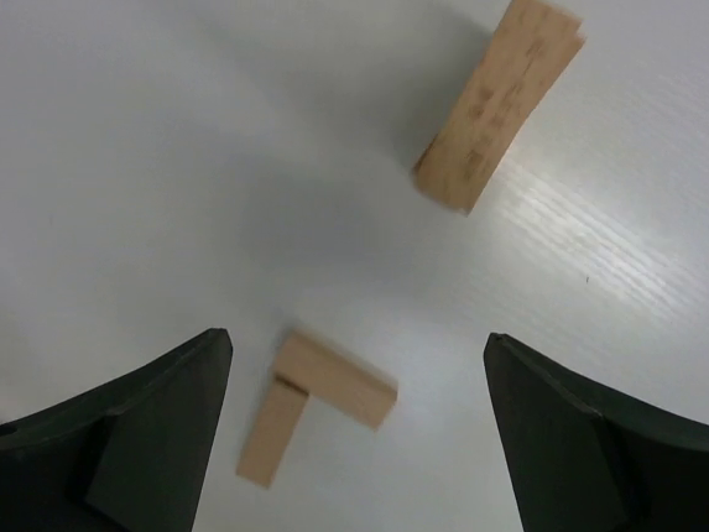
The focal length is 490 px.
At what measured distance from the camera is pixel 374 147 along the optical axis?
0.264 metres

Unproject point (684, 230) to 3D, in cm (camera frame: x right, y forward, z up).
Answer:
(17.1, 24.7, 1.8)

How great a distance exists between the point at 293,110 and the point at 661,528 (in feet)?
0.813

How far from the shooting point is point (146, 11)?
0.267m

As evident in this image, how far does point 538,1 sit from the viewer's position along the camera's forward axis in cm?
16.1

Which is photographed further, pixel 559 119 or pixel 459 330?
pixel 459 330

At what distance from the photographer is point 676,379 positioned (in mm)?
265

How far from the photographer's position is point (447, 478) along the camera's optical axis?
301 millimetres

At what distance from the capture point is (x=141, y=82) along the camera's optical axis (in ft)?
0.907

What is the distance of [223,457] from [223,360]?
0.696 feet

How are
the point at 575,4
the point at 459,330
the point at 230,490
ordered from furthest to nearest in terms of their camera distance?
the point at 230,490
the point at 459,330
the point at 575,4

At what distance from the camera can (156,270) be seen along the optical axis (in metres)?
0.301

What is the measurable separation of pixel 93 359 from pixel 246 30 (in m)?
0.230

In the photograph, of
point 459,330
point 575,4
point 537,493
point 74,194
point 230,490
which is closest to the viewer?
point 537,493

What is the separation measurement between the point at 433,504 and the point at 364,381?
9.6 cm

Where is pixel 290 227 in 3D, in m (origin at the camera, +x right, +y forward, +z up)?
(-0.037, 0.281, 0.022)

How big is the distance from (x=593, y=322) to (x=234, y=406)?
0.733 feet

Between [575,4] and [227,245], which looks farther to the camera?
[227,245]

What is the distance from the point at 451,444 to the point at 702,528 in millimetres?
253

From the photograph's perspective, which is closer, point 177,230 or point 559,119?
point 559,119

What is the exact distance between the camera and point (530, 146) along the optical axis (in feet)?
0.822

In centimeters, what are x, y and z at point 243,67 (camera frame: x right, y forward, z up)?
(-6.0, 26.6, 10.8)

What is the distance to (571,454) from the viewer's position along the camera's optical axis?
8.7cm
